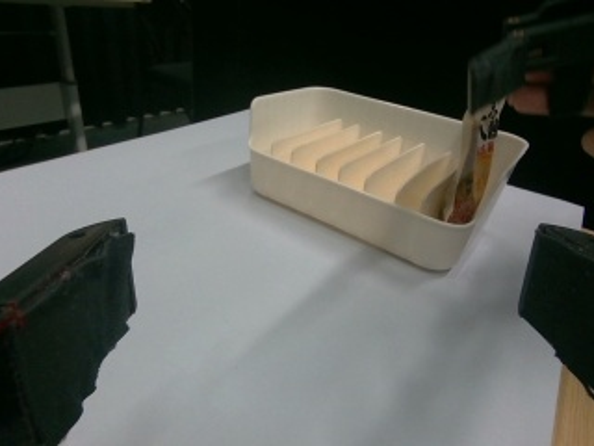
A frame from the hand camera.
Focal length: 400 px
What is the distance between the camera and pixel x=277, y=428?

Around 7.9 in.

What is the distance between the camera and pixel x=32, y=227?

Around 12.8 in.

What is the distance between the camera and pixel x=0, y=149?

Around 75.5 in.

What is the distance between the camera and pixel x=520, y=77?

Around 8.1 in.

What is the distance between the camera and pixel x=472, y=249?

Around 14.5 in.

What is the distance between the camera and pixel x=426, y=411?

Around 8.6 in.

